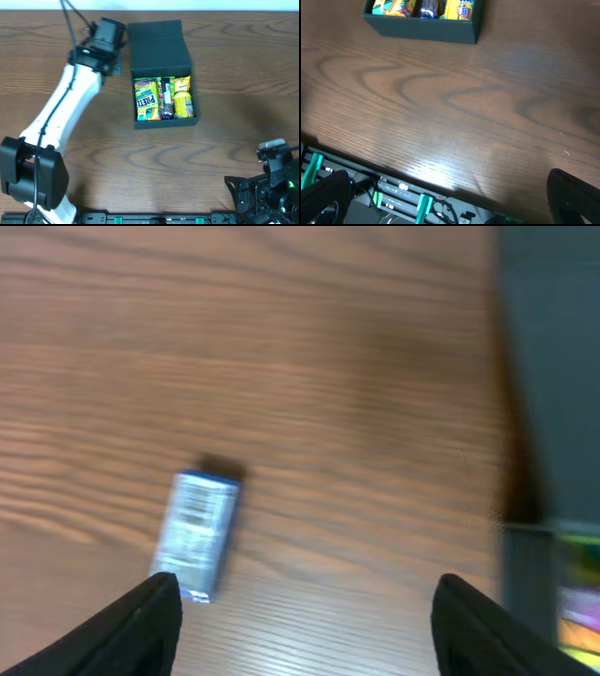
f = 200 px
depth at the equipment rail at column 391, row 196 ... 36 centimeters
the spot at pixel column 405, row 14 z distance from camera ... 35 centimeters
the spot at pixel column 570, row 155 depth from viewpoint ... 33 centimeters
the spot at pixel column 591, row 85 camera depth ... 34 centimeters
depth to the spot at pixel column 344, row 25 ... 45 centimeters
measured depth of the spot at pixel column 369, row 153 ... 39 centimeters
